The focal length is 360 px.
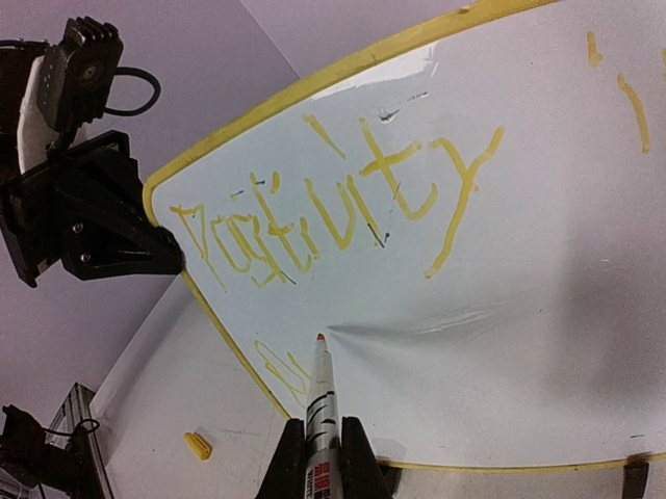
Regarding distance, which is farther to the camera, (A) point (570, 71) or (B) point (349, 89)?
(B) point (349, 89)

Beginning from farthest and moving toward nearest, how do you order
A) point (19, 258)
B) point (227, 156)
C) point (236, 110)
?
point (236, 110), point (19, 258), point (227, 156)

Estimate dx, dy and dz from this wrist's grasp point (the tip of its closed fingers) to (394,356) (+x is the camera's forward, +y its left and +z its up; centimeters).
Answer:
(5.2, -2.7, 0.7)

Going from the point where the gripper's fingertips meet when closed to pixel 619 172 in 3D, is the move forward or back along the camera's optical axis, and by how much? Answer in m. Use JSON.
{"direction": "back", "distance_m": 0.020}

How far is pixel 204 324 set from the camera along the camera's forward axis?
44.8 centimetres

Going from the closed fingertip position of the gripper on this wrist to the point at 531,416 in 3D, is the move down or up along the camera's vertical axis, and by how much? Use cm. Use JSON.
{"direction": "down", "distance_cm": 2.4}

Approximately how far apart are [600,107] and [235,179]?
0.12 meters

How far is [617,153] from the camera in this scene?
0.07 m

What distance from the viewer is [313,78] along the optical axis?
0.326 ft

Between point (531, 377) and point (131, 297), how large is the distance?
0.61 m

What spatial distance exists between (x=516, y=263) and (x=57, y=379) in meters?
0.70

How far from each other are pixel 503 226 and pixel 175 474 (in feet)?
1.27

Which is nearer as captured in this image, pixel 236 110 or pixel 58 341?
pixel 58 341

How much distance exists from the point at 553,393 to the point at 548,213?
82 millimetres

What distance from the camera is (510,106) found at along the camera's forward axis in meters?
0.08

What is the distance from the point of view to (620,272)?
3.41 inches

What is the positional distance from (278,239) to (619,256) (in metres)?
0.12

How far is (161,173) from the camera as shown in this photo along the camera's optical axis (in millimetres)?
147

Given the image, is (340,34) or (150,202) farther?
(340,34)

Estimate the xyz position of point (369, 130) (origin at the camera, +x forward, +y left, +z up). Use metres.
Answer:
(0.101, -0.013, 0.035)

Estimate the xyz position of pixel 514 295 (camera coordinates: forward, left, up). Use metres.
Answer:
(0.108, -0.063, -0.015)

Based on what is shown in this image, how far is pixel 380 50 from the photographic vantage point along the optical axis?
0.286 feet

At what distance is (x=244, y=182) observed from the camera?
5.14 inches

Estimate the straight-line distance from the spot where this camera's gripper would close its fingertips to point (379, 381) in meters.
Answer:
0.07

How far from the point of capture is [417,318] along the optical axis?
13.0 cm

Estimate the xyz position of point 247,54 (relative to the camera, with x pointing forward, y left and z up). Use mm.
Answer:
(617, 153, 383)

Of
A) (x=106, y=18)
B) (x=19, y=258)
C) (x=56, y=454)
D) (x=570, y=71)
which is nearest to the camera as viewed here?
(x=570, y=71)
